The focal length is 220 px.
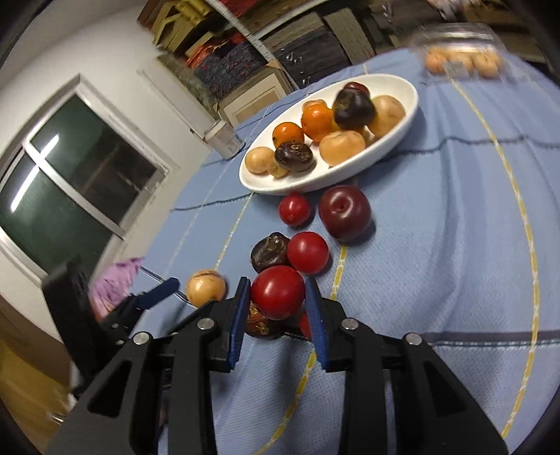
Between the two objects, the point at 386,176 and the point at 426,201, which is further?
the point at 386,176

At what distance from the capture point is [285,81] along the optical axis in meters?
1.094

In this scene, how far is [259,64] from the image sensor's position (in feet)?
3.718

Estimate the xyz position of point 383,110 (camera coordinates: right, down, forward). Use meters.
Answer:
(0.096, -0.108, 0.154)

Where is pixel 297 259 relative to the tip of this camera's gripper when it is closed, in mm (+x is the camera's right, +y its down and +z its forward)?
(14, -16, 24)

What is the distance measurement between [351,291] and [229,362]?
102 mm

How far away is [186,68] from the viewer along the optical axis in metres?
1.250

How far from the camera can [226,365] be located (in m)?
0.062

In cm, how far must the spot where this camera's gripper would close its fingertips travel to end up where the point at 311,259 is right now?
3.4

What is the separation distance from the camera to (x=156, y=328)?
0.879 feet

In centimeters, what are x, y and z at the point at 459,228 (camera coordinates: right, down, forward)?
(12.3, -0.1, 10.5)

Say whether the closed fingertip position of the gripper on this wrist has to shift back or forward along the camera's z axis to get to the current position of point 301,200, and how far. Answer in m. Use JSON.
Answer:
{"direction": "forward", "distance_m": 0.061}

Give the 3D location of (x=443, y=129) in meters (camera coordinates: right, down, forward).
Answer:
(0.169, -0.102, 0.150)

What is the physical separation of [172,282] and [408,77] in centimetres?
47.7

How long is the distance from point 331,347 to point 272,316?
5.6cm

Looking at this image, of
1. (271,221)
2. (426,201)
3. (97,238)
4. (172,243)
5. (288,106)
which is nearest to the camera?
(426,201)

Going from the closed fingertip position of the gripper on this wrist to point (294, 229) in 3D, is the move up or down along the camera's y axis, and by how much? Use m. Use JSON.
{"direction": "up", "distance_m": 0.037}

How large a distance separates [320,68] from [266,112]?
2.739 feet

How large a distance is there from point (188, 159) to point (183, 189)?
39.51 inches

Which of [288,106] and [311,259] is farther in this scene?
[288,106]

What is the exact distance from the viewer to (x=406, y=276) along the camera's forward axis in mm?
118

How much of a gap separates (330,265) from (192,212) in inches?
13.85

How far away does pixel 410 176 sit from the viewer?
0.507 ft

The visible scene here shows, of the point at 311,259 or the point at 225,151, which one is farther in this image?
the point at 225,151

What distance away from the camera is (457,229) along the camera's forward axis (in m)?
0.106

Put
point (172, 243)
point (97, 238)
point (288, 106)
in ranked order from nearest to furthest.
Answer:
1. point (172, 243)
2. point (288, 106)
3. point (97, 238)

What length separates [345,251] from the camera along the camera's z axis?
159mm
